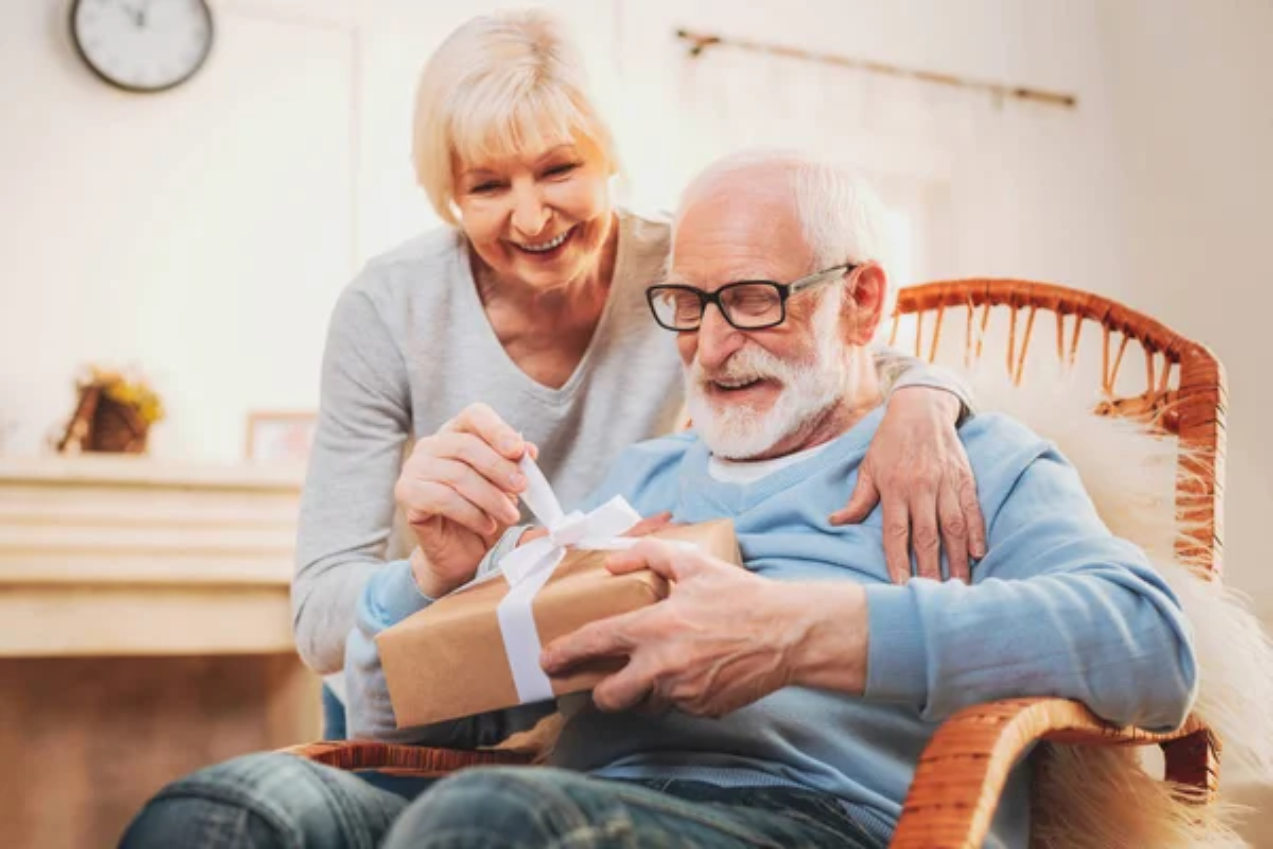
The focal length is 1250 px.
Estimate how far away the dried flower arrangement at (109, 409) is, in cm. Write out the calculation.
Endpoints: (55, 448), (161, 399)
Real size ~ 25.3 cm
Size in pixels = sqrt((161 - 55)**2 + (448 - 399)**2) = 117 px
Depth = focal length * real size / size in pixels = 1250 * 25.3 / 117 = 270.3 cm
